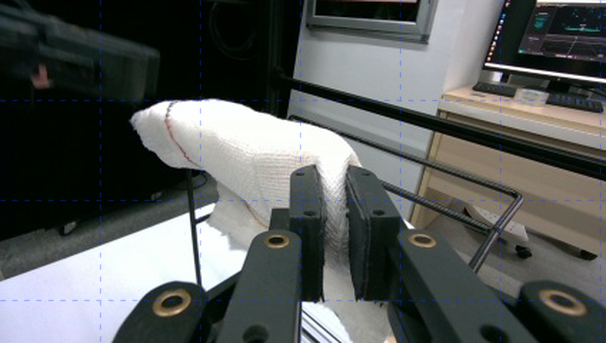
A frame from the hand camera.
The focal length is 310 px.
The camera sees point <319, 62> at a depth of 1.58 m.
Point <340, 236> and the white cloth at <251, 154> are 0.06 m apart.
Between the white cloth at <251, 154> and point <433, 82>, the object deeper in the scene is point <433, 82>.
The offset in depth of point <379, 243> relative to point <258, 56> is -1.35 m.
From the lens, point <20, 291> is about 0.40 m away.
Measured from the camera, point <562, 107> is 1.13 m away.
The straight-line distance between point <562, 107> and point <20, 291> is 1.56 m.
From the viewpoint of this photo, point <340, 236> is 0.10 m away.
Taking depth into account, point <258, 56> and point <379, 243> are 1.48 m apart.
